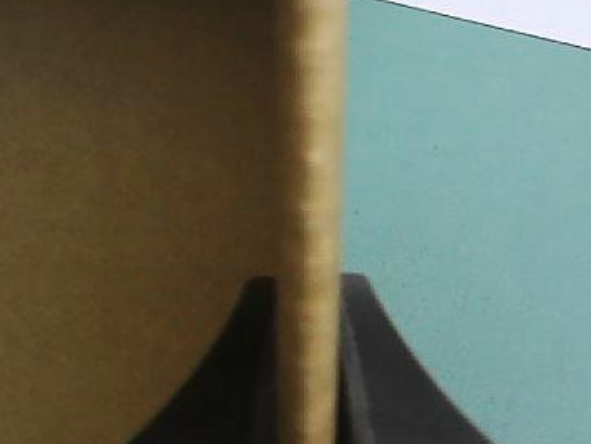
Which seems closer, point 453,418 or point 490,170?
point 453,418

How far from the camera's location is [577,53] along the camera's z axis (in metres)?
0.675

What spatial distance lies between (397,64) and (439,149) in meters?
0.087

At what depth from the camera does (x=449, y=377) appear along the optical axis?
1.761 feet

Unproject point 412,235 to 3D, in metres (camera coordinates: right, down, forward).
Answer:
(0.084, 0.010, 0.583)

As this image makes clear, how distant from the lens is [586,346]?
55.2 cm

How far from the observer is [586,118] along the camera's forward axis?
64.3 centimetres

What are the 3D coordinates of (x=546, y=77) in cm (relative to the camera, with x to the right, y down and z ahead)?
(20.8, -12.0, 66.0)

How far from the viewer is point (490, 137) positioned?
2.059 feet

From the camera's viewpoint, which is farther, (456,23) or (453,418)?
(456,23)

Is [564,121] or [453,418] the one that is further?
[564,121]

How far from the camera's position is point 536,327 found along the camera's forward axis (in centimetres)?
55.6

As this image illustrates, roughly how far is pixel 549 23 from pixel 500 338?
0.290 metres

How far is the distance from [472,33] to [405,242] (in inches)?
8.43

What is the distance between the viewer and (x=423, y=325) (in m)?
0.552

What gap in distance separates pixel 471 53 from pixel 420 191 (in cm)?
14.8

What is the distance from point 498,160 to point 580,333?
0.140 meters

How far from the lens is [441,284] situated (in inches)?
22.32

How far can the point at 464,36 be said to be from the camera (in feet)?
2.220

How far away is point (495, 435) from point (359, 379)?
1.503 feet

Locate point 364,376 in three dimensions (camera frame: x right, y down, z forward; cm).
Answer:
(0.8, 1.7, 9.3)
